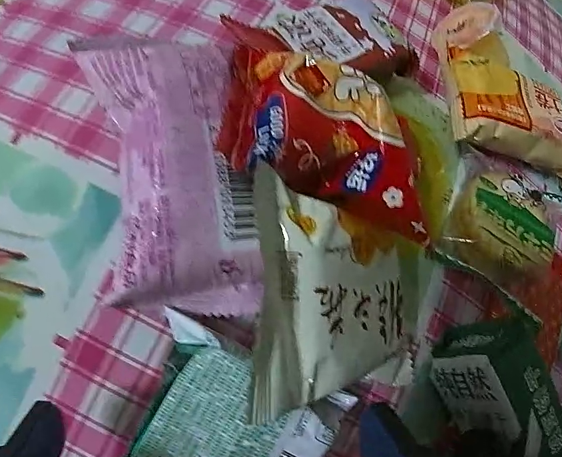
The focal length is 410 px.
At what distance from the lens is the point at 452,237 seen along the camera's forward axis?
0.570 ft

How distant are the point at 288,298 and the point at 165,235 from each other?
37mm

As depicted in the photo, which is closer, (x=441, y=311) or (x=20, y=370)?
(x=20, y=370)

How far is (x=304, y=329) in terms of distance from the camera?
0.344 feet

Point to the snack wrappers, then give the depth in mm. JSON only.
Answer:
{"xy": [317, 138], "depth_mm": 117}

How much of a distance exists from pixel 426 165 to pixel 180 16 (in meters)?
0.133

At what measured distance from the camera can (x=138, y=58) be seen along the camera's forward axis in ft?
0.378

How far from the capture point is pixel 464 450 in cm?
12.4

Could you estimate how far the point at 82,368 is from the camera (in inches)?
4.68

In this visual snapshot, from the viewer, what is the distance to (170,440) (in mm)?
98

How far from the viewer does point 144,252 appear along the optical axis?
10.7 cm

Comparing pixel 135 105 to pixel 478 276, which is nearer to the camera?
pixel 135 105

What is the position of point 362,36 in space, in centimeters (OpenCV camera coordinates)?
(3.8, -8.4, 16.4)

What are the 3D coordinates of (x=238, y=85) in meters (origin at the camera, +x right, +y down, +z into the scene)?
(-0.012, -0.045, 0.124)

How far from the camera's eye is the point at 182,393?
0.102m

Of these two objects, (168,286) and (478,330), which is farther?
(478,330)

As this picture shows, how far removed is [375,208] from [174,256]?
0.201 ft

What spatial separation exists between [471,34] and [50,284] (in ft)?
0.758
